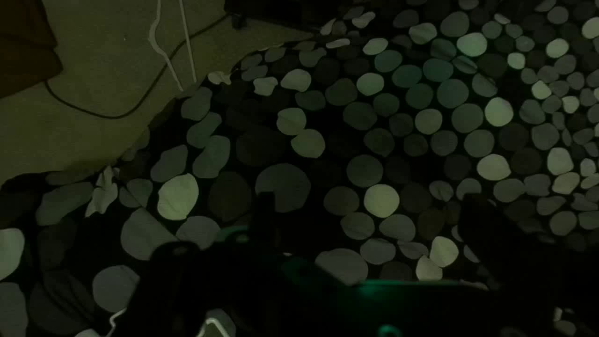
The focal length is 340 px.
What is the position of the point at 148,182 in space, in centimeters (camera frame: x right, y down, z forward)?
(-26.6, 2.2, 59.4)

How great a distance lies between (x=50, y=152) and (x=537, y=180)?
4.686 ft

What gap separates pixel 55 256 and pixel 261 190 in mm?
372

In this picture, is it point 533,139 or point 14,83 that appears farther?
point 14,83

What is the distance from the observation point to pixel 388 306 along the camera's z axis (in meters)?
0.082

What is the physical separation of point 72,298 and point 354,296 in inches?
24.72

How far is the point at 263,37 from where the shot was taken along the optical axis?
1151mm

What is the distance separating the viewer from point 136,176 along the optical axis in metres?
0.619

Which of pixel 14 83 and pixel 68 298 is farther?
pixel 14 83

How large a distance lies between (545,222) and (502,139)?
153 millimetres

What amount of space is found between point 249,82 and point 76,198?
400mm

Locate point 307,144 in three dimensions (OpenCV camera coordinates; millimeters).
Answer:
(9, -40, 540)

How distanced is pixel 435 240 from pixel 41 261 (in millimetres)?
655

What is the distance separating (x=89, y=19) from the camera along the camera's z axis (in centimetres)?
114.3

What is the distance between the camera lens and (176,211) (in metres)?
0.554

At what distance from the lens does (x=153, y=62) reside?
3.795ft

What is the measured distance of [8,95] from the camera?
1172 mm

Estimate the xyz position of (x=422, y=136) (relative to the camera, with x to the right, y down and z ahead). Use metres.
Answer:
(0.189, -0.053, 0.538)

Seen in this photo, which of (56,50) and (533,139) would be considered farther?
(56,50)

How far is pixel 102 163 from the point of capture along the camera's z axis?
121.7 cm

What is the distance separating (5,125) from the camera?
3.946 ft
